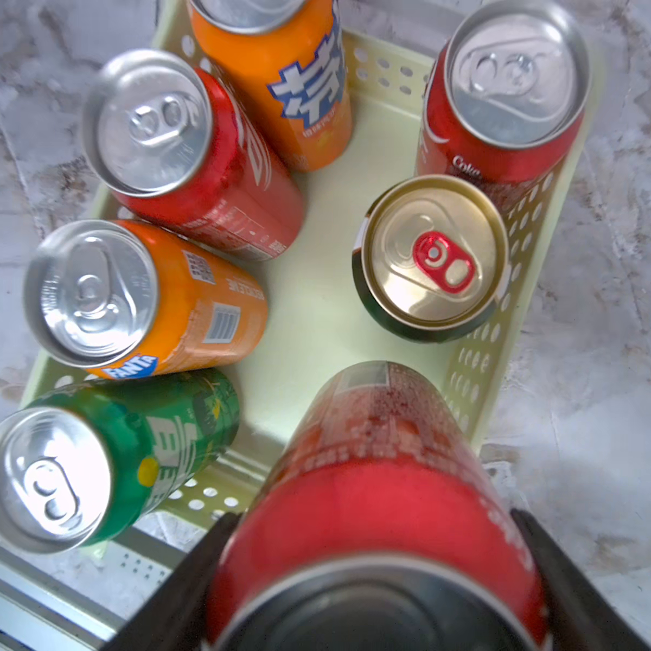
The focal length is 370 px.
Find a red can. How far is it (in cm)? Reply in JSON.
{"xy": [187, 166], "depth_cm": 14.1}
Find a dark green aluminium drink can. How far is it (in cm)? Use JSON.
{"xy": [83, 462], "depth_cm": 14.2}
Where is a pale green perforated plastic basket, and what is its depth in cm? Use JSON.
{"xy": [321, 331], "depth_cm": 25.3}
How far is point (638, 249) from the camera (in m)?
0.245
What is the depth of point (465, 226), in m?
0.137
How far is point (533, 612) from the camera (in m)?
0.064
